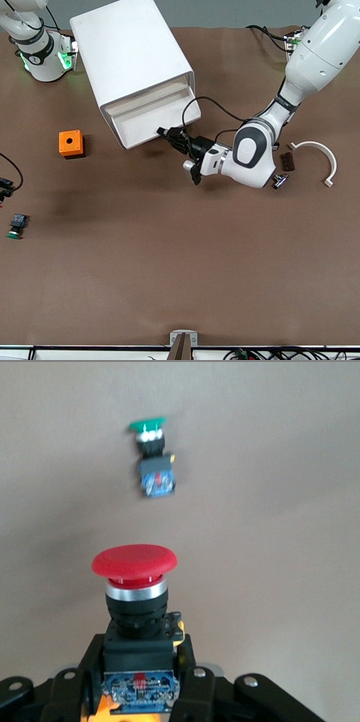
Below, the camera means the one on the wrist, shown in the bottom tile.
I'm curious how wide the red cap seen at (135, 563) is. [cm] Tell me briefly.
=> The width of the red cap seen at (135, 563) is 3.8 centimeters.
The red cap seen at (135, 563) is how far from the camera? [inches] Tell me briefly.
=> In camera coordinates, the red cap seen at (135, 563) has a depth of 5.1 inches.
